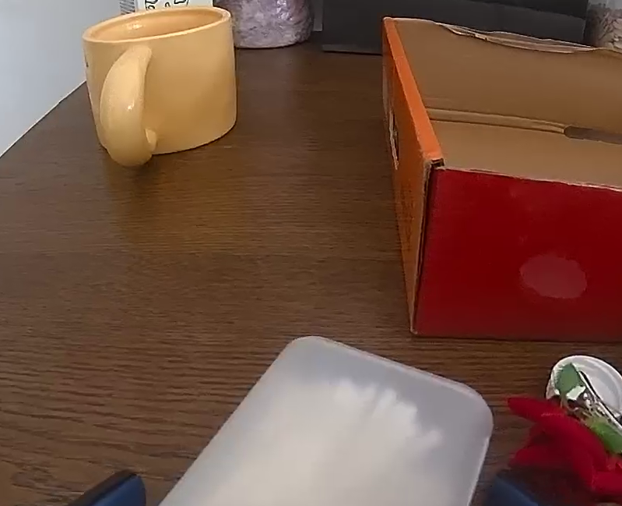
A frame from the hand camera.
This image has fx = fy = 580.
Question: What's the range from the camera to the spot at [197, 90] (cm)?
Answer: 34 cm

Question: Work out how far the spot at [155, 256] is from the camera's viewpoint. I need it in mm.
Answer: 262 mm

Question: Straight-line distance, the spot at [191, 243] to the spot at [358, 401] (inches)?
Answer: 6 in

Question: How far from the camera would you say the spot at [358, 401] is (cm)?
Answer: 14 cm

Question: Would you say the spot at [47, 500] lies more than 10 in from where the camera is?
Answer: Nope

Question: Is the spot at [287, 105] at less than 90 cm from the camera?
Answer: Yep

